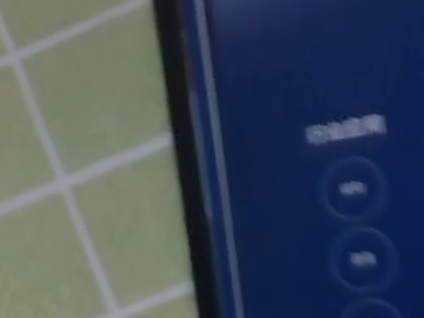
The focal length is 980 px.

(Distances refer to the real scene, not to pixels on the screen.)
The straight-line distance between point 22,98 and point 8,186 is 0.027 m.
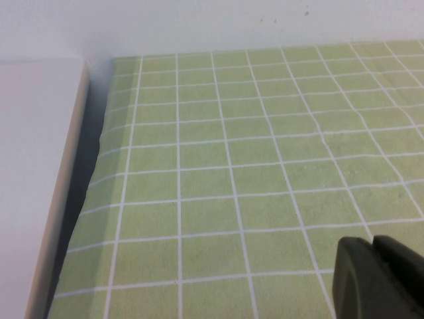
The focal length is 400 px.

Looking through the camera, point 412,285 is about 0.087 m away.
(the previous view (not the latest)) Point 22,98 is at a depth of 0.297 m.
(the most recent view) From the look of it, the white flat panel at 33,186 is 0.422 m from the camera.
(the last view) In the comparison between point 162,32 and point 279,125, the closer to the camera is point 279,125.
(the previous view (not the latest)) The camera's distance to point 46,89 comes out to 0.297 m.
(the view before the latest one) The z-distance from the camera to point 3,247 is 0.288 m.
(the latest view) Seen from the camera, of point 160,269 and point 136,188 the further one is point 136,188.
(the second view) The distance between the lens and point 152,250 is 0.347 m.
